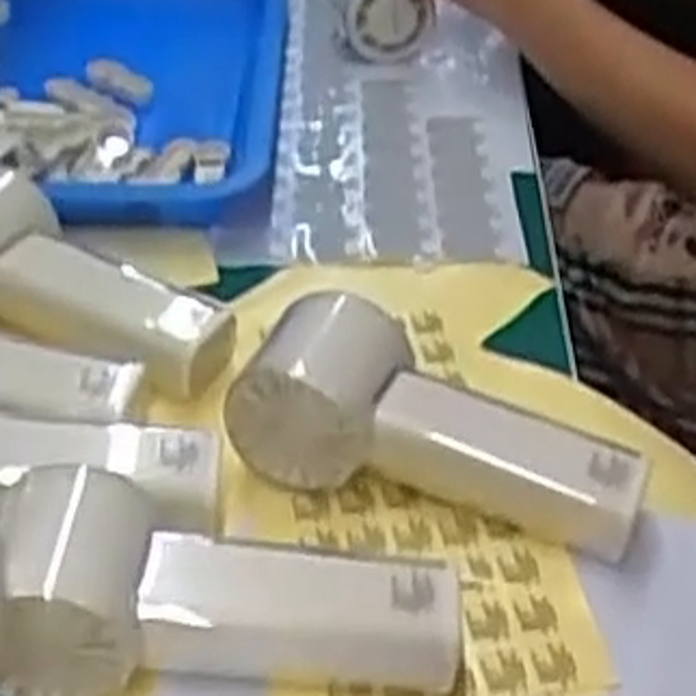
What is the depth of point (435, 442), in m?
0.48
